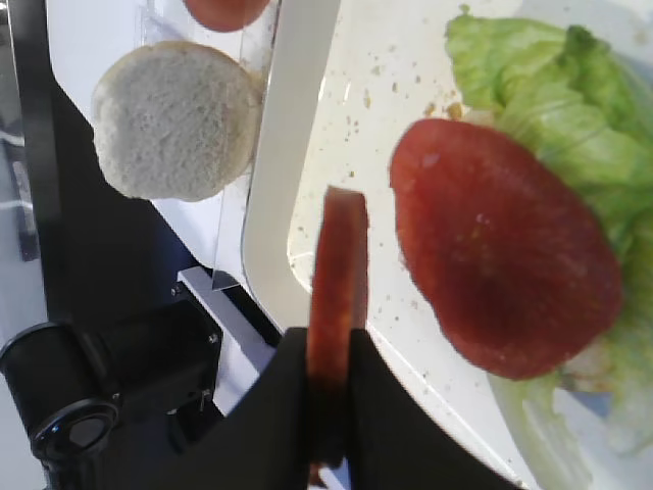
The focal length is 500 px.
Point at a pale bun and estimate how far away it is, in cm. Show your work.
Pixel: (176, 119)
Endpoints: (176, 41), (176, 198)
Apparent size = 198 - 41 = 157 px
Physical size ≈ 8.0 cm
Distance = focal length * physical size / apparent size = 500 * 8.0 / 157 = 25.5 cm
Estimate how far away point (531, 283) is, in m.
0.13
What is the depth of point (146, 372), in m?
0.41
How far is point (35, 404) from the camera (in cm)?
36.0
